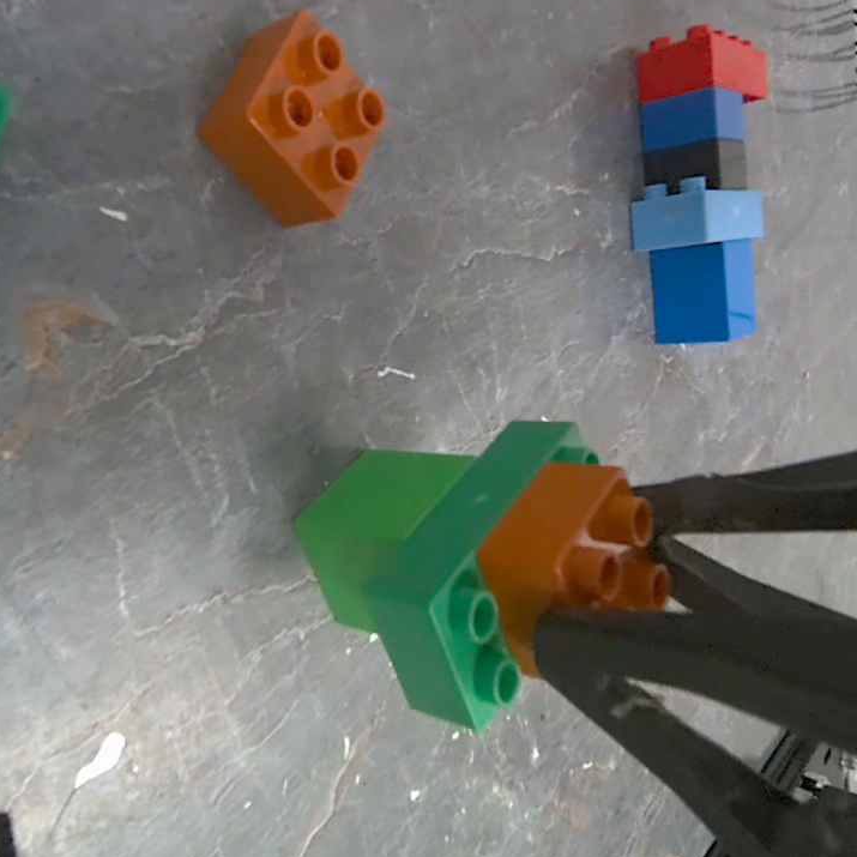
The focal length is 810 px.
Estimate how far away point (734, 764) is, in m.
0.146
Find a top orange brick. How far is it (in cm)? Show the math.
Location: (296, 116)
Endpoints: (241, 178), (354, 71)
Span in pixels = √((354 - 241)² + (178 - 71)²) = 156 px
True span ≈ 3.6 cm
Distance = focal length × true span / span in pixels = 810 × 3.6 / 156 = 18.7 cm
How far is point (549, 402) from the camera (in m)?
0.289
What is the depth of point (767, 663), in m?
0.122
